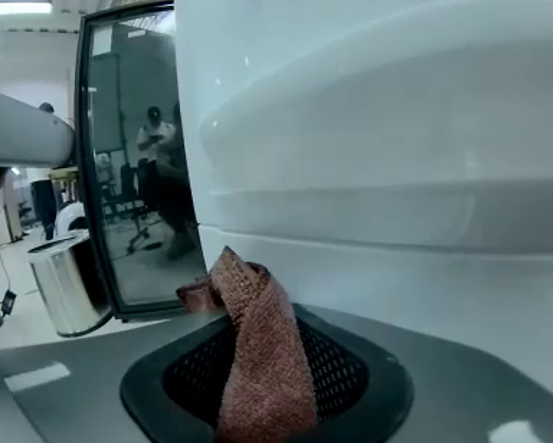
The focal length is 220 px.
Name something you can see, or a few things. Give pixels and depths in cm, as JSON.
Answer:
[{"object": "cloth", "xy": [262, 368], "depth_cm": 6.8}]

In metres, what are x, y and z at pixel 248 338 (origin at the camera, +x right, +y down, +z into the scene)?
(-0.010, 0.043, 0.074)

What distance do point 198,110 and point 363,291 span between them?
133 millimetres

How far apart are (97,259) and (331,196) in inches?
29.54

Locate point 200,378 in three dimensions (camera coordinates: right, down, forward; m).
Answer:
(-0.026, 0.056, 0.066)

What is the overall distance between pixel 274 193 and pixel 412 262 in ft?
0.208

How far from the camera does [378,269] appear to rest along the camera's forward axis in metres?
0.077

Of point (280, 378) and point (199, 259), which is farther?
point (199, 259)

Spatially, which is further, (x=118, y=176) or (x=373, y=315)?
(x=118, y=176)

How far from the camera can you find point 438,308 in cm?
6.6

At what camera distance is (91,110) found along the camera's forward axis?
1.541 feet

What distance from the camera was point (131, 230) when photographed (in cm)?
58.2

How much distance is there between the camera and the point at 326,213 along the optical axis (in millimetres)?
85

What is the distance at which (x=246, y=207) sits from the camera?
0.113 meters

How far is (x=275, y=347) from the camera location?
0.073m

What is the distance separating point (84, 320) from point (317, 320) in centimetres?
86.8

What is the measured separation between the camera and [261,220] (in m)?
0.108

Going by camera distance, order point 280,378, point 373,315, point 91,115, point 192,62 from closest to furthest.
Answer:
point 280,378 < point 373,315 < point 192,62 < point 91,115
